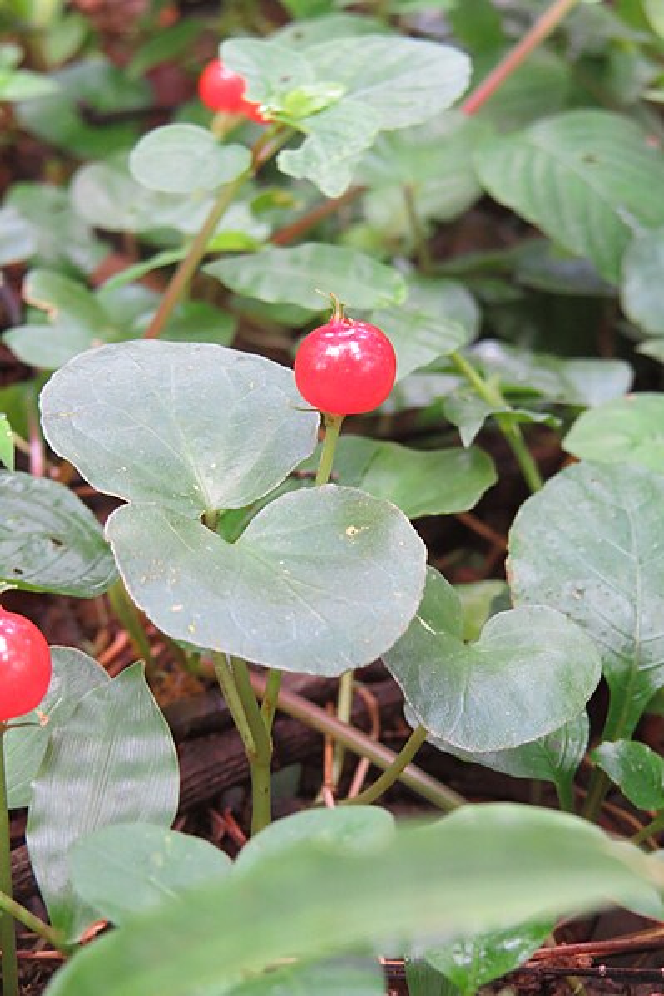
Figure out whether the green stem at (210, 226) or the green leaf at (280, 579) is nearer the camera. The green leaf is nearer the lens.
I need the length of the green leaf at (280, 579). Measure in centimetres. About 3 cm.
Need depth of the round red fruit at (345, 366) from the camera. Measure in centimetres. Approximately 16 cm.
